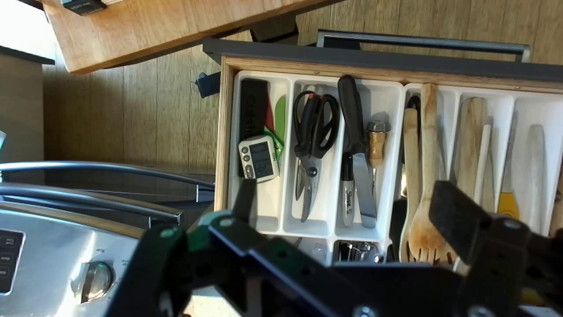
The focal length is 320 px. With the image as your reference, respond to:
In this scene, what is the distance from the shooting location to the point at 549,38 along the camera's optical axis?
4.127 feet

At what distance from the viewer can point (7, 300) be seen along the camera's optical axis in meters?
0.468

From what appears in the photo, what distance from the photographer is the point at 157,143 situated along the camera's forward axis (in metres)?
1.423

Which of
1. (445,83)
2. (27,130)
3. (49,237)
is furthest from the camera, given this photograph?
(27,130)

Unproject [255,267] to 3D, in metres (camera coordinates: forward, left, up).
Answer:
(0.091, 0.008, -0.030)

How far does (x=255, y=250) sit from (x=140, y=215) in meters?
0.577

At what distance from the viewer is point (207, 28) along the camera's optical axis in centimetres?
51.9

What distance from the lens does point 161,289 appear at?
8.5 centimetres

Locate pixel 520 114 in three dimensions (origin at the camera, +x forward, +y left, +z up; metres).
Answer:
(0.576, -0.423, 0.081)

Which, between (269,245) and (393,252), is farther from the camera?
(393,252)

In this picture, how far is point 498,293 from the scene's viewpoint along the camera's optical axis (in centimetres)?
7.6

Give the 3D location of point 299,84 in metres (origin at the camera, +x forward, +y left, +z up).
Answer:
(0.568, -0.027, 0.133)

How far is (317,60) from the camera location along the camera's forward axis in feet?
1.669

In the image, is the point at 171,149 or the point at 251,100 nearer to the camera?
the point at 251,100

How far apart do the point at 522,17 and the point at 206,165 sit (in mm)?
1400

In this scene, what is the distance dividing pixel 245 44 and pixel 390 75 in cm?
24.0

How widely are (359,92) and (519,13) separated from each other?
112.2cm

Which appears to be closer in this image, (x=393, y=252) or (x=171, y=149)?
(x=393, y=252)

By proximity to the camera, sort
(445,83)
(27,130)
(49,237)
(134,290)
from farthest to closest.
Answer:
(27,130), (445,83), (49,237), (134,290)

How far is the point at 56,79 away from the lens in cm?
139.9

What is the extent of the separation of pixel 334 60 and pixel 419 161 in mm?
230

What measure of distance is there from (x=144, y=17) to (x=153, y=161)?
1009mm

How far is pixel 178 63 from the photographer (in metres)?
1.372
